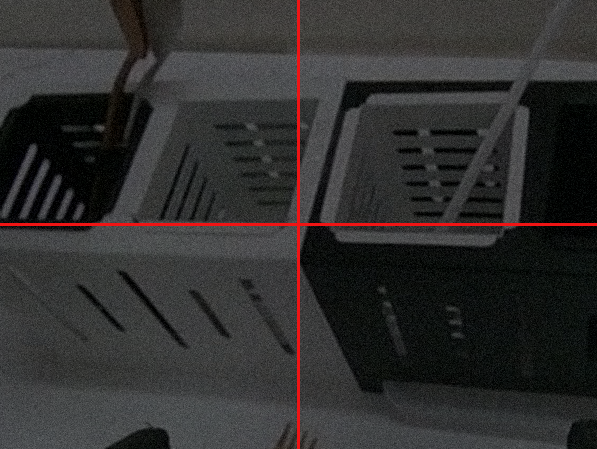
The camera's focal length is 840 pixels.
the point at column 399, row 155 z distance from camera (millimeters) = 422
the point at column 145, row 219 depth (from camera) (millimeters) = 407
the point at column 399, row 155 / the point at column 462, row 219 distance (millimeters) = 48
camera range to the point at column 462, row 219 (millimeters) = 432
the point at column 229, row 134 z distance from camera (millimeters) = 446
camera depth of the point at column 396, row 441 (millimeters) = 431
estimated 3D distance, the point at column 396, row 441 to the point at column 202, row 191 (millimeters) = 168
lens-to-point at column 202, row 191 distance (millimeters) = 458
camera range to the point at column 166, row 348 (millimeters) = 467
